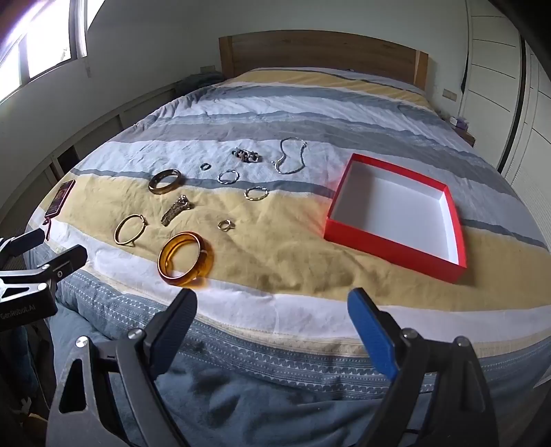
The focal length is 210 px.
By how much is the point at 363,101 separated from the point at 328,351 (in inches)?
43.01

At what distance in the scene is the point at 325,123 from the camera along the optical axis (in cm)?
56.3

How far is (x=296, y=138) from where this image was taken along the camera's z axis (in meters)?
0.481

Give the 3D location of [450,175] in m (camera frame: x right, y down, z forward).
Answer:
(0.449, -0.142, 0.376)

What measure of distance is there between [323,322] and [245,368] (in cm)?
8.9

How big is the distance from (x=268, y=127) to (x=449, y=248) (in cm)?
53.2

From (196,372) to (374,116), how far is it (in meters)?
0.902

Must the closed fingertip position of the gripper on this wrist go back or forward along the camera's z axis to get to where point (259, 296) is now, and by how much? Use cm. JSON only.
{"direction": "forward", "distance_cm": 8.9}

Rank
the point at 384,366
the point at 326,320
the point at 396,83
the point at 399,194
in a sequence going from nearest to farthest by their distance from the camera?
the point at 384,366 → the point at 326,320 → the point at 399,194 → the point at 396,83

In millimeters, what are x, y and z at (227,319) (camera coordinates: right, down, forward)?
(-47, 90, 201)

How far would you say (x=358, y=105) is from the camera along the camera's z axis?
2.557 ft

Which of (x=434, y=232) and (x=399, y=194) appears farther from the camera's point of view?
(x=399, y=194)

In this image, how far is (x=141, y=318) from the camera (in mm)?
180

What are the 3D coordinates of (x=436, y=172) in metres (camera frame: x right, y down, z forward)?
(0.394, -0.143, 0.381)

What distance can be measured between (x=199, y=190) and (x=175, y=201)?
4.9cm

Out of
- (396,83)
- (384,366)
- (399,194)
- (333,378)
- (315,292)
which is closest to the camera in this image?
(384,366)

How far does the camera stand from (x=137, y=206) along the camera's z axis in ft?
1.114

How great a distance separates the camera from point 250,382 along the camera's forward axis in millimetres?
158

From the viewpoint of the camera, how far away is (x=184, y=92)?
1.506 meters

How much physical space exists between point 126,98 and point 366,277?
184.1 centimetres

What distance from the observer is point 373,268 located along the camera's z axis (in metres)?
0.231

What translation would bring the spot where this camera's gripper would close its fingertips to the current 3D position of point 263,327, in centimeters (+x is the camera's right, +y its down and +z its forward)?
(-1.0, 5.8, 6.4)

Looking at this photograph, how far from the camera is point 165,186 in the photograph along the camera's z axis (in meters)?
0.365

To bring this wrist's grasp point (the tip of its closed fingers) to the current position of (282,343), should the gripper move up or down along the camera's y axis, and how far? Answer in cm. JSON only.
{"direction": "down", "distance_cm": 6.9}

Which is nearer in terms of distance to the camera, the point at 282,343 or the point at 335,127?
the point at 282,343

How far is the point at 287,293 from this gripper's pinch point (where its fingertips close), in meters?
0.099
